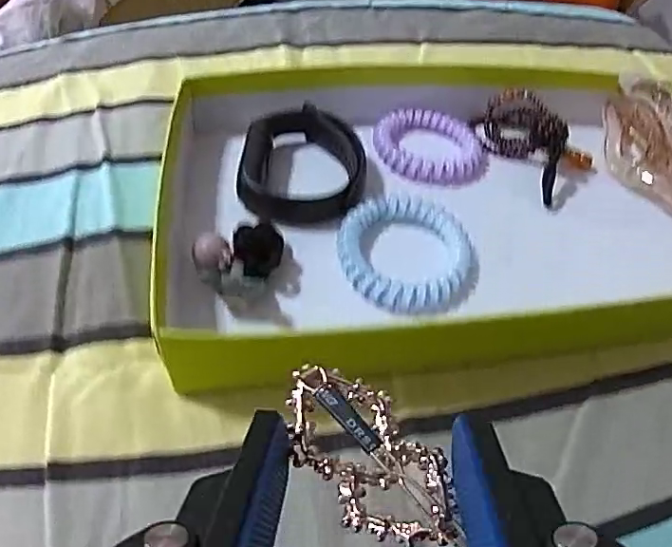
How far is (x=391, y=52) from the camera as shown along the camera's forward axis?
34.6 cm

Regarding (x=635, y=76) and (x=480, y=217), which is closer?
(x=480, y=217)

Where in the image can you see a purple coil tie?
[429, 146]

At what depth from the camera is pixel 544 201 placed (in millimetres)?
253

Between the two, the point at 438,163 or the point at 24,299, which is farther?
the point at 438,163

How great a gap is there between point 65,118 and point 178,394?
0.19m

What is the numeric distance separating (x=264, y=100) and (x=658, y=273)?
20.0 centimetres

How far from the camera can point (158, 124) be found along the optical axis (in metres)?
0.28

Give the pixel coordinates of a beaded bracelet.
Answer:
(522, 125)

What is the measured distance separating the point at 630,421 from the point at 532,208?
107mm

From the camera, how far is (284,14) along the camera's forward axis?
372 mm

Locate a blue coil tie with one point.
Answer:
(403,254)

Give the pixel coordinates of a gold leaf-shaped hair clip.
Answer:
[370, 460]

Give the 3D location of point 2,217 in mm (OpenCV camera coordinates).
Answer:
(-156, -26, 240)

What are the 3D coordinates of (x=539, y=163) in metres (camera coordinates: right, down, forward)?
(0.100, -0.055, 0.273)

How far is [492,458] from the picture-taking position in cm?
9.8

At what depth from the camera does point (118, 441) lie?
0.575ft

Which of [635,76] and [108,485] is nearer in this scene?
[108,485]

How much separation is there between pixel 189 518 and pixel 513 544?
0.05m

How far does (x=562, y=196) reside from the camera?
258mm

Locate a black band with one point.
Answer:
[296, 174]

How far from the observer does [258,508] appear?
9.1cm
